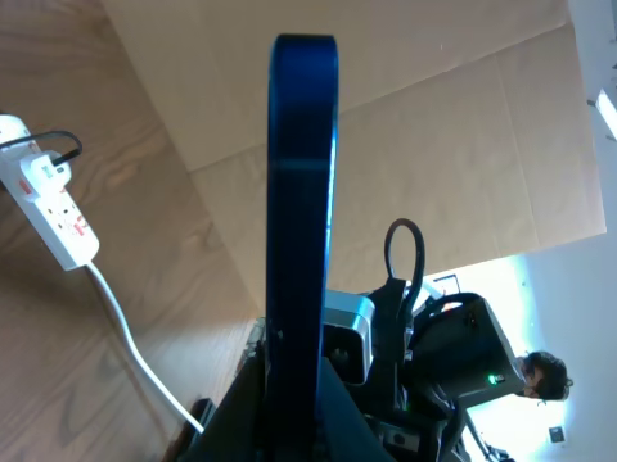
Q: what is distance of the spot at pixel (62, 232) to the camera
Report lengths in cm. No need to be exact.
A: Approx. 51 centimetres.
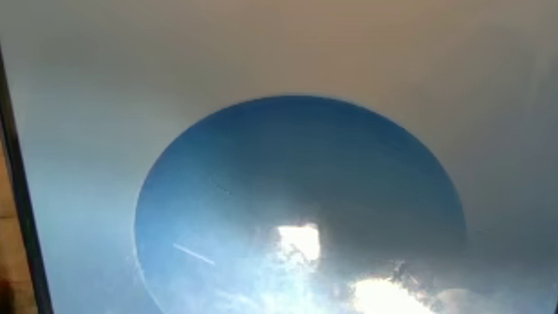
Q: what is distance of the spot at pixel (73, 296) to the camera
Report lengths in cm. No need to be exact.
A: Approx. 9 centimetres.
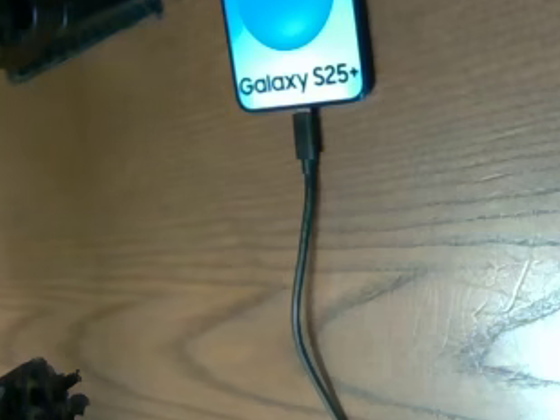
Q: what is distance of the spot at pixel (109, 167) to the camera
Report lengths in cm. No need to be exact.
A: Approx. 38 centimetres.
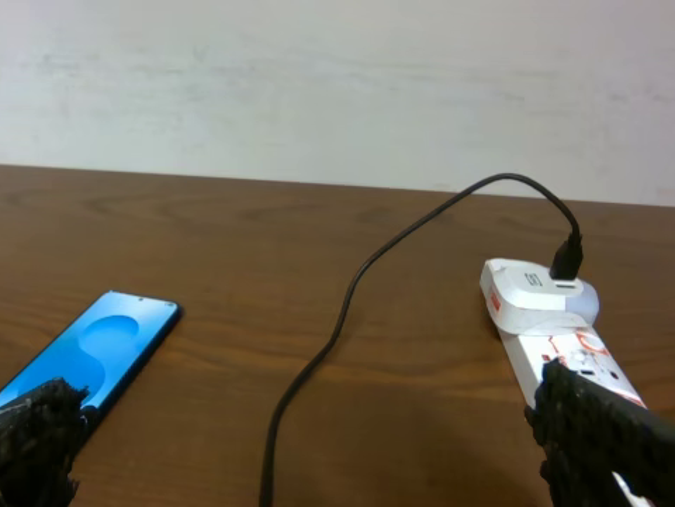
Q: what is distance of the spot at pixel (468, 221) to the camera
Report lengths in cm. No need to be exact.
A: Approx. 54 centimetres.
